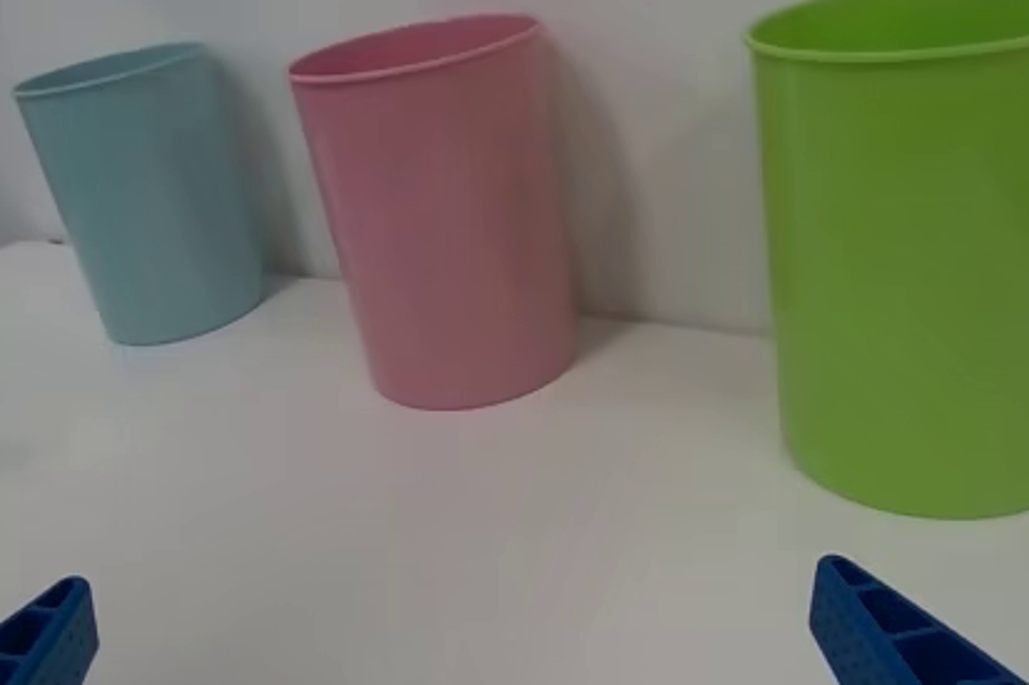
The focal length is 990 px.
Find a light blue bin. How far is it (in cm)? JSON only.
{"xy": [148, 180], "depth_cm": 73.7}
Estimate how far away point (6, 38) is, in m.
0.961
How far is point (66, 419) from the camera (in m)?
0.719
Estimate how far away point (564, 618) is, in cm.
44.7
